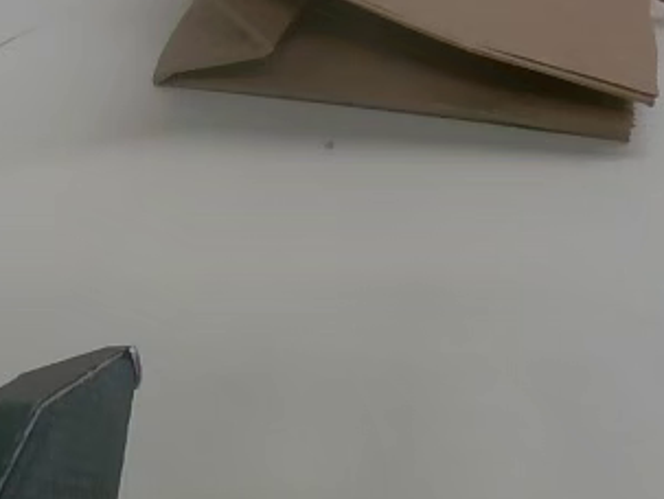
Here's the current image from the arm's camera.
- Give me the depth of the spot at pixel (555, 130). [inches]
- 9.7 inches
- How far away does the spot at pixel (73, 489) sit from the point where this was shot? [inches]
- 3.0 inches
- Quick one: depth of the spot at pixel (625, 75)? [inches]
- 9.4 inches
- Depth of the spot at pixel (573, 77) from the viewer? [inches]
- 9.3 inches
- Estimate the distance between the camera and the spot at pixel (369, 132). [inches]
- 10.0 inches
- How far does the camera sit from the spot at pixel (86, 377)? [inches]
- 3.3 inches
